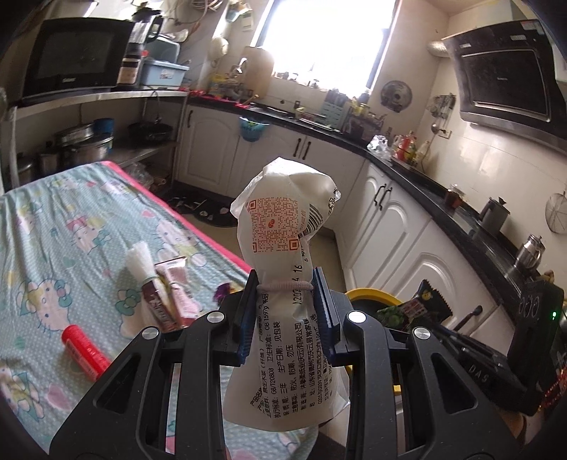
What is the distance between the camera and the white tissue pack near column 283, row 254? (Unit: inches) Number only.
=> 4.2
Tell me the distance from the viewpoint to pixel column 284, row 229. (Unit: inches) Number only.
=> 4.3
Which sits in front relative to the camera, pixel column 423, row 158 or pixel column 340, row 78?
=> pixel column 423, row 158
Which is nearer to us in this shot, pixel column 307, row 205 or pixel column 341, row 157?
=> pixel column 307, row 205
